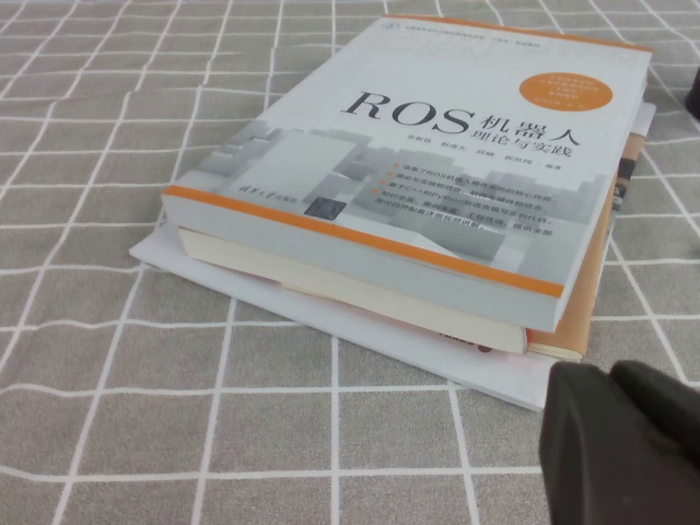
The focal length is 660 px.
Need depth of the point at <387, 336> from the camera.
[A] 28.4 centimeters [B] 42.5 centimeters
A
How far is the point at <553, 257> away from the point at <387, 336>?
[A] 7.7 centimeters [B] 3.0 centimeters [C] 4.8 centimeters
A
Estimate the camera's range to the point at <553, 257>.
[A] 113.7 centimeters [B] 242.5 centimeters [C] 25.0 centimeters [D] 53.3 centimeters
C
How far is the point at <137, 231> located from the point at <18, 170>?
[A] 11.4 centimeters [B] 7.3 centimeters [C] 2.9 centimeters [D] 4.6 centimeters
A
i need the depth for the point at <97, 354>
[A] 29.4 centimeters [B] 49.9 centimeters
A
